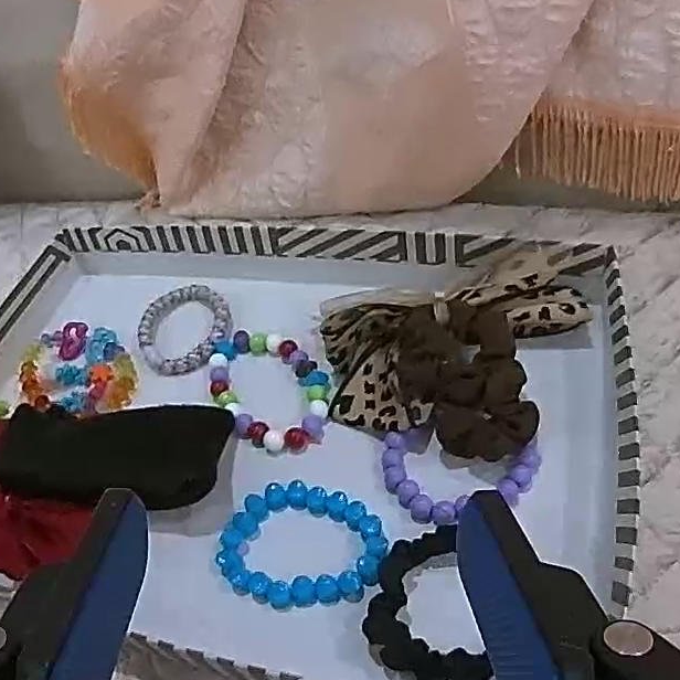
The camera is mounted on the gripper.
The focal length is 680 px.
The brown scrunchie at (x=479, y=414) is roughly 0.05 metres across.
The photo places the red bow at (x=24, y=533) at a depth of 0.27 metres.
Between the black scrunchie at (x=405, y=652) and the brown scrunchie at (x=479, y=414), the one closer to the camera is the black scrunchie.
